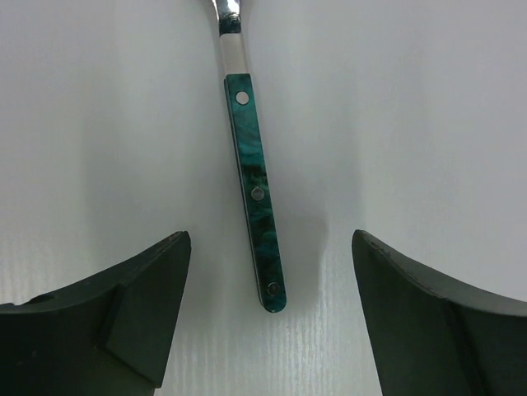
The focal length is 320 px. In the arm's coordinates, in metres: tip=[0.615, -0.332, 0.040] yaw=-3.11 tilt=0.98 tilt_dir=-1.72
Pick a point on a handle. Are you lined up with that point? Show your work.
Handle: pixel (239, 84)
Where the gripper would land if lowered straight down: (268, 239)
Gap right in the image ≈ -0.015 m
Gap up in the image ≈ 0.073 m
Image right, in the arm's axes = (cos(yaw), sin(yaw)) = (cos(-3.11), sin(-3.11)) = (-1.000, -0.032)
Image up, in the arm's axes = (-sin(yaw), cos(yaw)) = (0.032, -1.000)
Move = gap right × image right + gap up × image up = -0.015 × (-1.000, -0.032) + 0.073 × (0.032, -1.000) = (0.017, -0.073) m
New position = tip + move = (0.615, -0.332) + (0.017, -0.073) = (0.632, -0.405) m
Length of the move = √(0.017² + (-0.073)²) = 0.075 m
Lined up (within 0.02 m)? 0.075 ≥ 0.02, so no
